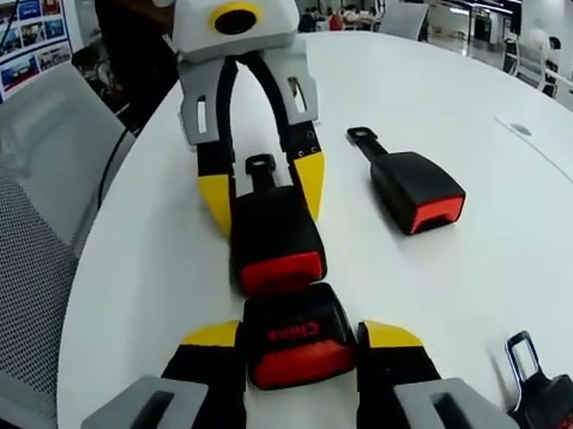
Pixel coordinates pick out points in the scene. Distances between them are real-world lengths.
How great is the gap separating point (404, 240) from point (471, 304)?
2.57 inches

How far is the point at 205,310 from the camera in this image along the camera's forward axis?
0.141 metres

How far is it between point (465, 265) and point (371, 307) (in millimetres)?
74

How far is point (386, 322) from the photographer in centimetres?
12.1

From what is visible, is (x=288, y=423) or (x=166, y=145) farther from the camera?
(x=166, y=145)

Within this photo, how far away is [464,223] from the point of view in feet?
0.527

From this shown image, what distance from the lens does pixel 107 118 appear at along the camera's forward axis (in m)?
0.303

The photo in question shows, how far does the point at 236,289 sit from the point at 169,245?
0.073m

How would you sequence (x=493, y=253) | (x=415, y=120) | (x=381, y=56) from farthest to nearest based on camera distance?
(x=381, y=56)
(x=415, y=120)
(x=493, y=253)

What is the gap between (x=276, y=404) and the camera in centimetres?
9.8

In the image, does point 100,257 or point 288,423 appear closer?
point 288,423

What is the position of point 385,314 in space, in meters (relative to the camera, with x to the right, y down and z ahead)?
(0.055, 0.056, 0.125)

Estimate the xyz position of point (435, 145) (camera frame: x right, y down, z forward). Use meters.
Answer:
(0.167, -0.077, 0.241)

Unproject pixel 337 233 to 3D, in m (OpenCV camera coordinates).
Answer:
(0.035, 0.013, 0.173)

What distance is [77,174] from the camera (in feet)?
0.790

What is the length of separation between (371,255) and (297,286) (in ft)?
0.184

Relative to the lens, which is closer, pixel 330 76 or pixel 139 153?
pixel 139 153

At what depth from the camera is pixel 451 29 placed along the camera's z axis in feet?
11.461

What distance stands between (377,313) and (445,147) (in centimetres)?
21.3

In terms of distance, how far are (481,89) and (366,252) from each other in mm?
578

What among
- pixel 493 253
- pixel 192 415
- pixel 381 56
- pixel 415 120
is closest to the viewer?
pixel 192 415

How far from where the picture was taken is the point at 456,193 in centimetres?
14.4

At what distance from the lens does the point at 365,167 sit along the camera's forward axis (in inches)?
8.82
